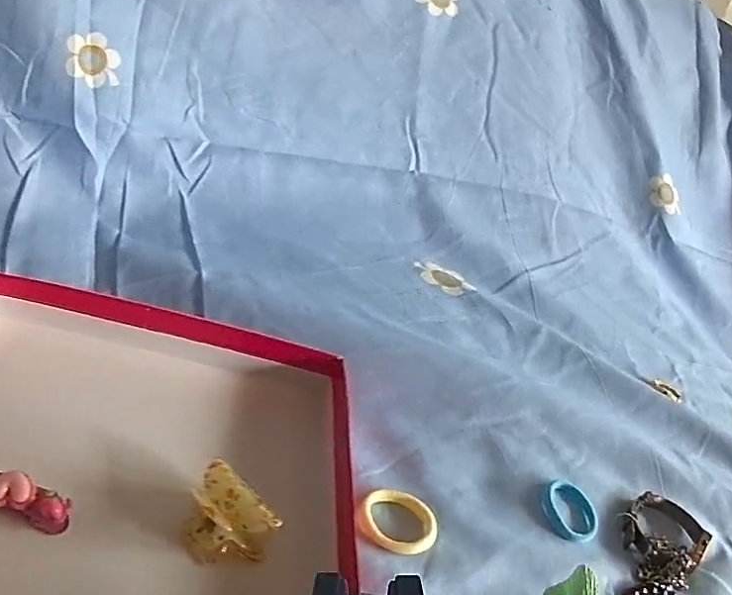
Prompt: How much further from the camera does the point at x=543, y=375 appear to be than the point at x=76, y=399? No need to be exact.
Response: 15 cm

Prompt: At what distance from the camera does the point at x=727, y=187 appear? No need to be exact.
Response: 71 cm

Prompt: i need the depth for the point at x=43, y=533
No need to be exact.
Response: 21 cm

Prompt: Let me check the distance from the point at x=76, y=399 to the point at x=130, y=15. No need to be exact.
Response: 31 cm

Prompt: From the camera's point of view, which is nearer: the point at x=624, y=213 or the point at x=331, y=65?
Response: the point at x=331, y=65

